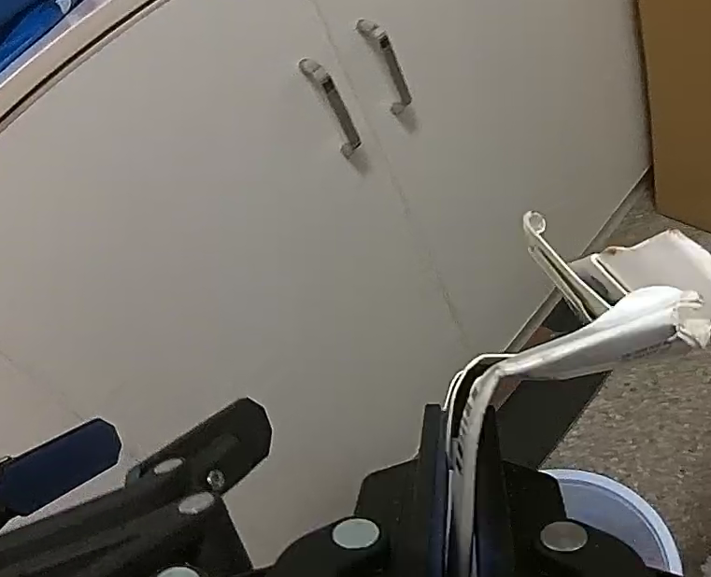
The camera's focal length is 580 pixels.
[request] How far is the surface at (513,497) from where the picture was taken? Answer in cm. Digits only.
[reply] 8.9
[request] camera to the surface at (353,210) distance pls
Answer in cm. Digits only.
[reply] 56.8
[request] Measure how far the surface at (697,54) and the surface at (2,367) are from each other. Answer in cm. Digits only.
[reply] 91.9
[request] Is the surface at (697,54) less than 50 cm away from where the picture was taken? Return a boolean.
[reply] False
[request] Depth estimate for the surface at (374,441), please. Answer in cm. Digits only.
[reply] 73.2
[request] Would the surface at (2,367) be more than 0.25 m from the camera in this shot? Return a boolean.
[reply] True
